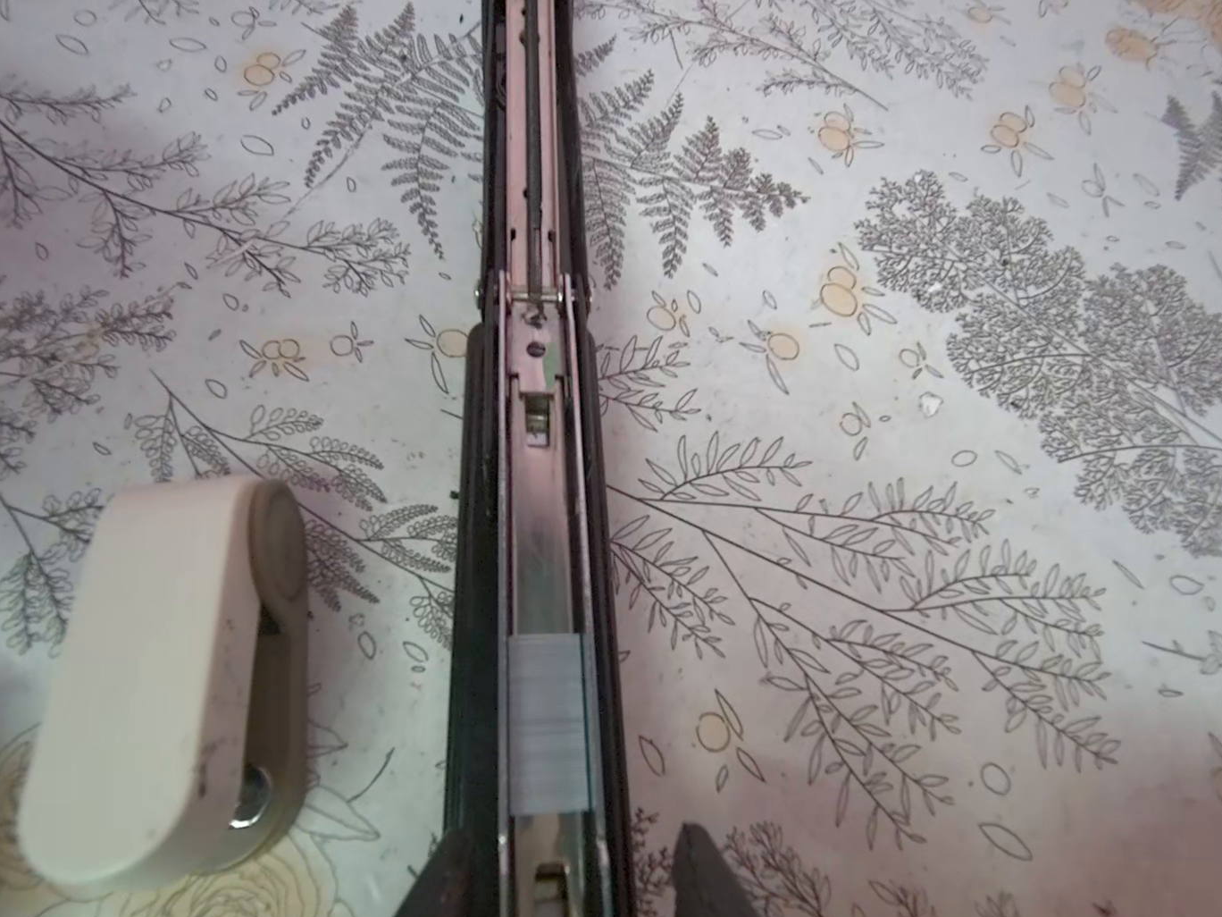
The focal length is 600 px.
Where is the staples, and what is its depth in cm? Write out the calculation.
Position in the image: (543, 724)
Opposite edges: (508, 725), (585, 723)
Span in the image = √((585 − 508)² + (725 − 723)²) = 77 px
Real span ≈ 1.2 cm
Depth = focal length × real span ÷ span in the image = 600 × 1.2 ÷ 77 = 9.4 cm
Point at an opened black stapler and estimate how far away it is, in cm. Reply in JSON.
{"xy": [532, 371], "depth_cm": 12.1}
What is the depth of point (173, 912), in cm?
11.0
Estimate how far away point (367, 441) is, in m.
0.144
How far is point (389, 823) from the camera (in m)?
0.118
